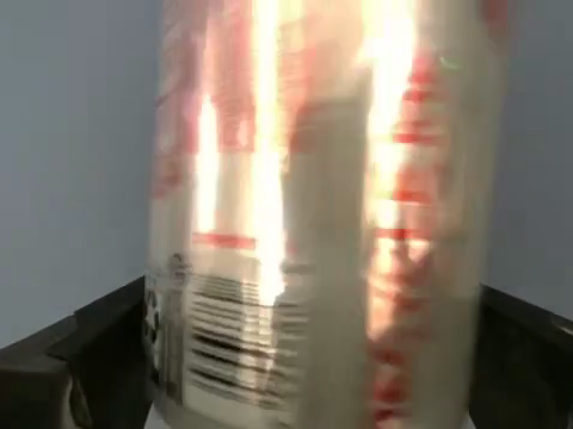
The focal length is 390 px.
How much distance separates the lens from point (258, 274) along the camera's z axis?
0.200 ft

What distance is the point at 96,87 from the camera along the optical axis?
131 mm

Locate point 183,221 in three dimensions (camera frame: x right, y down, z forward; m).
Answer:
(-0.018, 0.001, 0.065)

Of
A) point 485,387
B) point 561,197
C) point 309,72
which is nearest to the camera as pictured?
point 309,72

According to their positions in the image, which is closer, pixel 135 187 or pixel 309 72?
pixel 309 72

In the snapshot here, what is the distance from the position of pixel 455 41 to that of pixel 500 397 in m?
0.067

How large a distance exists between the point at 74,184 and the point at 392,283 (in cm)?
11.8

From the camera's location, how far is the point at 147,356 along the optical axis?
0.246 ft

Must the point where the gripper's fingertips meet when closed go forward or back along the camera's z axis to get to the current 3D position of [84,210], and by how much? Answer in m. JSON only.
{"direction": "forward", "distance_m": 0.023}

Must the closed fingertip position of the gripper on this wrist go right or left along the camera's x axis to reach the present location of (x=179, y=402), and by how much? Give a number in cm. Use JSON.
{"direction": "left", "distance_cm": 2.2}

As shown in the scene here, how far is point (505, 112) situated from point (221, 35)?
9.7cm

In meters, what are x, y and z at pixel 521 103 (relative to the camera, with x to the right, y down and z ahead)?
(0.070, -0.033, 0.120)

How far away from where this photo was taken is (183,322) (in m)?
0.066

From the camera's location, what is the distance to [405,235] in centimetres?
6.2

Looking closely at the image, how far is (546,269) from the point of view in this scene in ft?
0.395

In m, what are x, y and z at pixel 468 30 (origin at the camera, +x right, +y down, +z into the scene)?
(0.029, -0.029, 0.063)

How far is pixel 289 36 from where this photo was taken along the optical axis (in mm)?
59

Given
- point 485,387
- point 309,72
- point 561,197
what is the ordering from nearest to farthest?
point 309,72 → point 485,387 → point 561,197

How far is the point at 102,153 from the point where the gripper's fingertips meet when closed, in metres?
0.083

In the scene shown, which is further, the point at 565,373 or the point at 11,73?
the point at 11,73

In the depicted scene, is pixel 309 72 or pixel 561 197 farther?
pixel 561 197

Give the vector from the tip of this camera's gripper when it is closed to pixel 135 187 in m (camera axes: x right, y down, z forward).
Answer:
(-0.056, -0.029, 0.021)

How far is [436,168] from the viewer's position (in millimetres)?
63

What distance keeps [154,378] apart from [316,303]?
0.036 m

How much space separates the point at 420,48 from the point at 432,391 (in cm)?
5.6

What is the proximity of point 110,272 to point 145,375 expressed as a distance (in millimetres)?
64

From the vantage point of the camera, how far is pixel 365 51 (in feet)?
0.194
